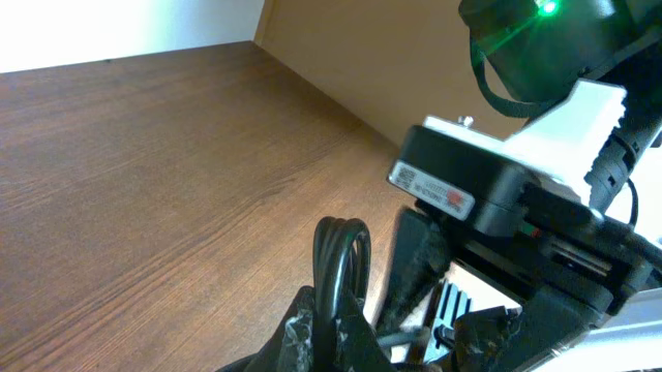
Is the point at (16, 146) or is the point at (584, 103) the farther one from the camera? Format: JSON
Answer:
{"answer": "point at (16, 146)"}
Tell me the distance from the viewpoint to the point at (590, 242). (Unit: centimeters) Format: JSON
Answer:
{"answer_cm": 13.5}
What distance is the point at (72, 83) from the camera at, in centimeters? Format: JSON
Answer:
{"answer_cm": 55.2}
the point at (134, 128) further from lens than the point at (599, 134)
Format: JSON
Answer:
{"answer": true}
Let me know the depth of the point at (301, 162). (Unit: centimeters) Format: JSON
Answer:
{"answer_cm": 67.2}
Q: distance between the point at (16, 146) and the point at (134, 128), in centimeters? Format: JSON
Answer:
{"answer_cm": 14.8}
